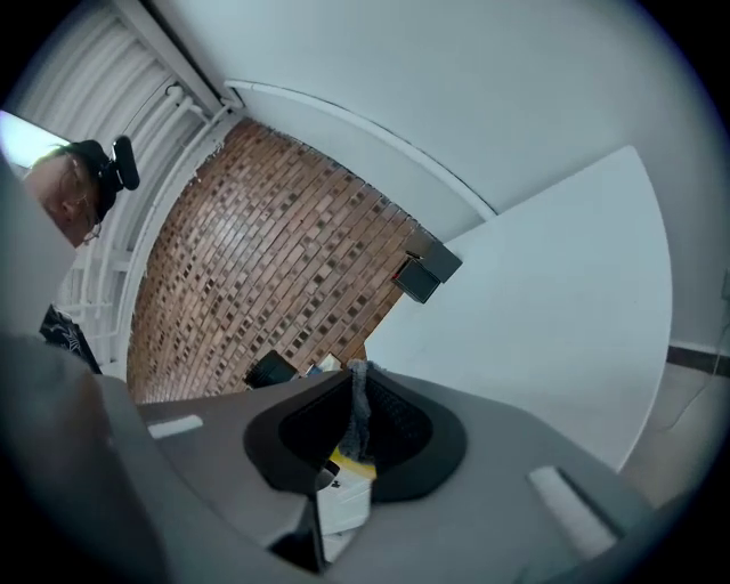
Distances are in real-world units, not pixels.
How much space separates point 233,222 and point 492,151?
1184mm

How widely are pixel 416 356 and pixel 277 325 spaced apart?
0.757m

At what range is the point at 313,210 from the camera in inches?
32.65

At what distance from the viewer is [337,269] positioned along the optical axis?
0.841 metres

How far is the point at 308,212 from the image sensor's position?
0.829 m

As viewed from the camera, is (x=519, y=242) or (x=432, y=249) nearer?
(x=519, y=242)

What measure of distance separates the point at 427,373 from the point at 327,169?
1011 mm

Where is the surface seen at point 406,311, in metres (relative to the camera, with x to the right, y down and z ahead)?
(0.150, 0.083, 0.575)

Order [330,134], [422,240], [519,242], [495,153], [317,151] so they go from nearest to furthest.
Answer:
[519,242]
[495,153]
[422,240]
[330,134]
[317,151]

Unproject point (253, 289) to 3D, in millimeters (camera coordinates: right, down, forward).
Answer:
(-586, 7, 835)

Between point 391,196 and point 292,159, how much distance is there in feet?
2.037

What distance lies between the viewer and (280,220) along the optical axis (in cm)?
82.9

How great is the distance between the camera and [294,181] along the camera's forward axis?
0.822 metres

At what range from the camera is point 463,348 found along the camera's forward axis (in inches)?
9.33

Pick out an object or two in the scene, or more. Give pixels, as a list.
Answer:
- cloth [358, 410]

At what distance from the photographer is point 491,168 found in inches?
12.63

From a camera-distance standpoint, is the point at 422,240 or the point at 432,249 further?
the point at 422,240

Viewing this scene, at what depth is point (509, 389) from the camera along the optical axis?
131mm
